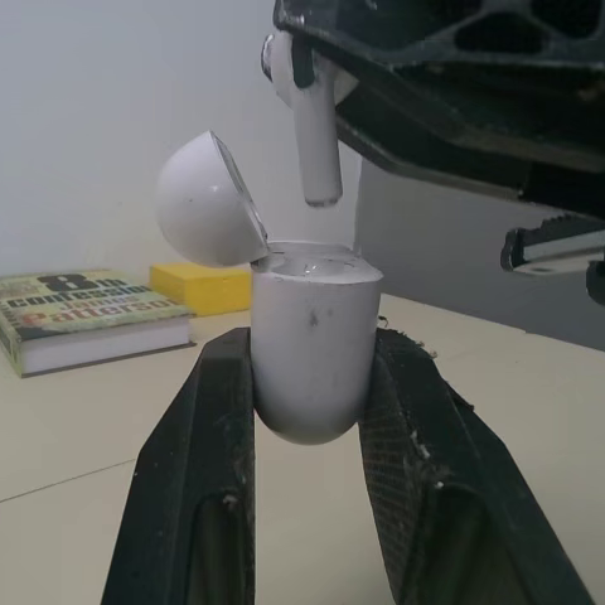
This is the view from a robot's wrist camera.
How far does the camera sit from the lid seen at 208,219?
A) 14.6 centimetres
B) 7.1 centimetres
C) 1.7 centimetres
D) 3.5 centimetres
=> B
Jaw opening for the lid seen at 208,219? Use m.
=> 0.014 metres
